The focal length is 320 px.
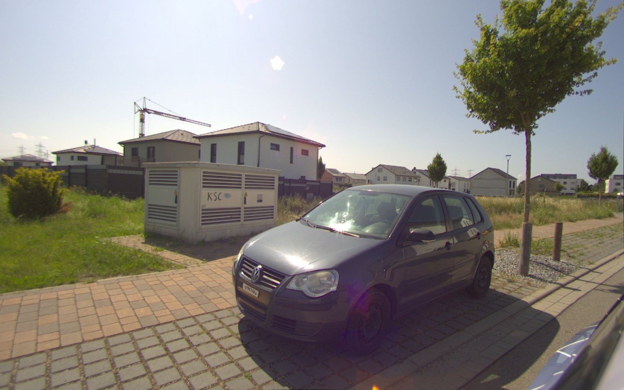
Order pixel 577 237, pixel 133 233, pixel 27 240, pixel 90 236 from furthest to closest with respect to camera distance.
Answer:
1. pixel 577 237
2. pixel 133 233
3. pixel 90 236
4. pixel 27 240

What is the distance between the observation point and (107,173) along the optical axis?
55.8 ft

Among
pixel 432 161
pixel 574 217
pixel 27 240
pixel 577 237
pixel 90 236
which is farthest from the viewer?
pixel 432 161

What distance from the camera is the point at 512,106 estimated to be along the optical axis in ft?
22.2

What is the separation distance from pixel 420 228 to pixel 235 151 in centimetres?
3018

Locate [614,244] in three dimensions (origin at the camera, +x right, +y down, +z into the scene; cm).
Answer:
(939, 156, 987)

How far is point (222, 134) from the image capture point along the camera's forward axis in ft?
109

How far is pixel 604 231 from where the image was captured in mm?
12653

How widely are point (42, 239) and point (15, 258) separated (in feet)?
5.56

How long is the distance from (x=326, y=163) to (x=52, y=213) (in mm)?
40871

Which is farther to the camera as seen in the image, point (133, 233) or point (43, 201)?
point (43, 201)

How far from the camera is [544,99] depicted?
6762 millimetres

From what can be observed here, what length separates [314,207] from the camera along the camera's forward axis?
168 inches

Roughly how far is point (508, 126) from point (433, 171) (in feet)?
114

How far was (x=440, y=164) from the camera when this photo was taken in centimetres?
3878

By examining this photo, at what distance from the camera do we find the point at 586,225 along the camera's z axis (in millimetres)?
15193

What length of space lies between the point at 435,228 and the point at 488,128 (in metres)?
4.30

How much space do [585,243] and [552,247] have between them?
2744 mm

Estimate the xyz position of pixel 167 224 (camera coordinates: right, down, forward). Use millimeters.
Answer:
(-3254, 741, 7500)

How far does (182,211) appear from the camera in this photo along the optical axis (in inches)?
284

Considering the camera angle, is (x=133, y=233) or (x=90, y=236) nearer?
(x=90, y=236)

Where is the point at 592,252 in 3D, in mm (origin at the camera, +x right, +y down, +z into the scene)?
(7262, 1491, 8217)

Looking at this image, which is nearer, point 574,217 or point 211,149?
point 574,217
